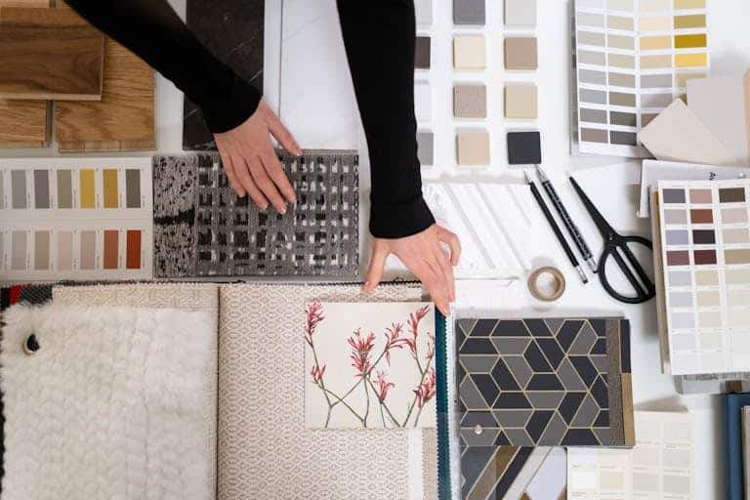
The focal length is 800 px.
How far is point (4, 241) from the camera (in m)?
1.123
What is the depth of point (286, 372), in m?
1.058
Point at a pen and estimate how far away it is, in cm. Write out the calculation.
Pixel: (556, 229)
Opposite edges: (523, 171), (586, 282)
Span in the image = √((586 − 523)² + (282 − 171)²) = 128 px
Real span ≈ 17.8 cm
Depth = focal length × real span ÷ span in the image = 800 × 17.8 ÷ 128 = 111.2 cm
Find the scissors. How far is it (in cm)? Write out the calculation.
Pixel: (617, 254)
Opposite edges: (571, 177), (645, 301)
Span in the image = √((645 − 571)² + (301 − 177)²) = 144 px
Real span ≈ 20.1 cm
Depth = focal length × real span ÷ span in the image = 800 × 20.1 ÷ 144 = 111.7 cm
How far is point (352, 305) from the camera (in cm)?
106.9
